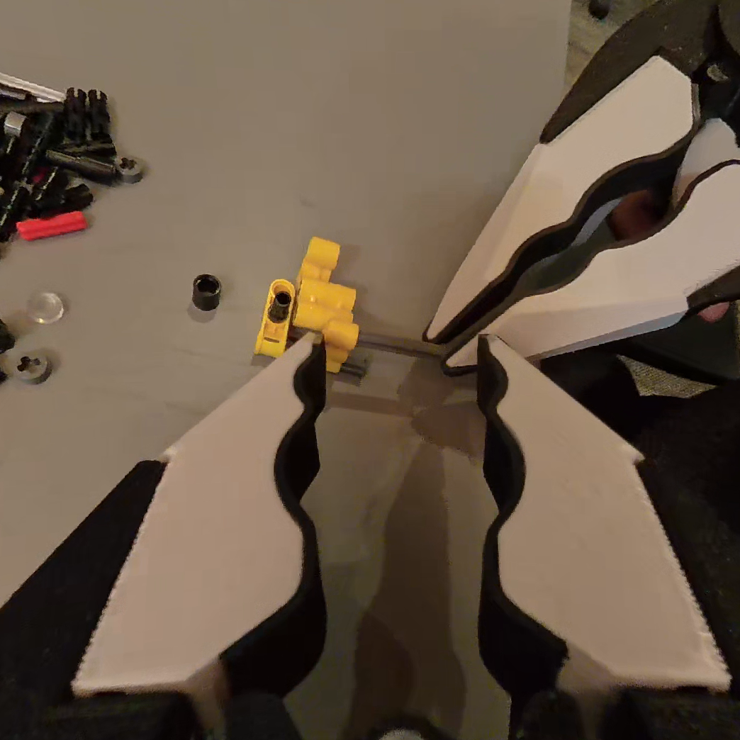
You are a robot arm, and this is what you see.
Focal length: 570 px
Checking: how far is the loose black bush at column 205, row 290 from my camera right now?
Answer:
roughly 169 millimetres
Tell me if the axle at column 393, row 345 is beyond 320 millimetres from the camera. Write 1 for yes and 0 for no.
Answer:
0
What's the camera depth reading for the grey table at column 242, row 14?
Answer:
roughly 219 millimetres
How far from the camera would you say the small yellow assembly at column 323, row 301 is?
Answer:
roughly 162 millimetres
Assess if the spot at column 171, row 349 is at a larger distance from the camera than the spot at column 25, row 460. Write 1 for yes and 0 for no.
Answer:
1
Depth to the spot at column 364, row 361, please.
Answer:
roughly 177 millimetres
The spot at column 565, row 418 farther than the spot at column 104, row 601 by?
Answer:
roughly 30 millimetres
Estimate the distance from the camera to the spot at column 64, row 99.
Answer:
roughly 177 millimetres
